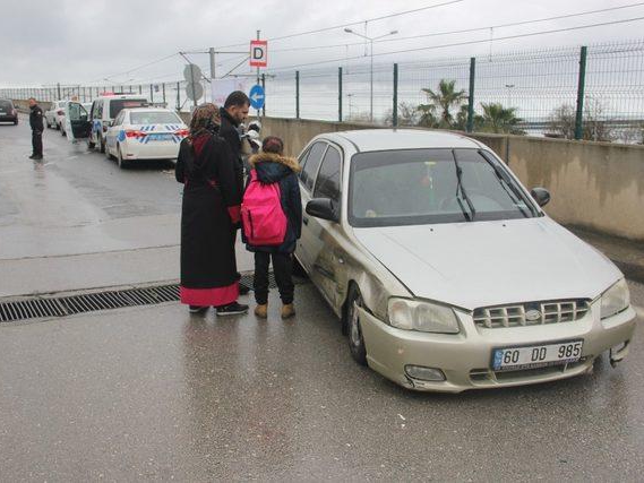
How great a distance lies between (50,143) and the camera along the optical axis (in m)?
28.2

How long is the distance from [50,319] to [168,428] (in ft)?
8.02

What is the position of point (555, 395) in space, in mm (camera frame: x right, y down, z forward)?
(1440, 951, 4172)

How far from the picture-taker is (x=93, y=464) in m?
3.46

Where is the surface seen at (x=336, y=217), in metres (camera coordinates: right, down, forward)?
(0.11, -0.18, 5.14)

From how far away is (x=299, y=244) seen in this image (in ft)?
21.1

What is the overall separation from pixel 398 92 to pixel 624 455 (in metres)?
10.8

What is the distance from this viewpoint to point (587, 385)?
14.1 ft

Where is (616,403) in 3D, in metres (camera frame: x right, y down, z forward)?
(1.77, 0.98, 4.07)

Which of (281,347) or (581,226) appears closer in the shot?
(281,347)

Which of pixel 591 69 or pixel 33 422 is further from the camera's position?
pixel 591 69

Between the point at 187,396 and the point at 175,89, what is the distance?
89.3 ft

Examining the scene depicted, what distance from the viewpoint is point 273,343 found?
519 centimetres

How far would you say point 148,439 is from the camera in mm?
3709

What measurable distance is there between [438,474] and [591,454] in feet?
2.77

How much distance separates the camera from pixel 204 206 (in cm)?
562

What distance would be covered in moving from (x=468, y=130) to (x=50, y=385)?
8767 millimetres

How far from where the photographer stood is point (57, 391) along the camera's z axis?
4.33 metres

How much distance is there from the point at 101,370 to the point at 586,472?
3.15m

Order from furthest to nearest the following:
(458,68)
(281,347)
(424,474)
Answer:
(458,68) > (281,347) > (424,474)

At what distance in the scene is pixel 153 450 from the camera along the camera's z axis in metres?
3.59

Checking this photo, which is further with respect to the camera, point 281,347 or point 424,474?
point 281,347

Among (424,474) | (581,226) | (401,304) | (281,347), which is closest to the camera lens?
(424,474)
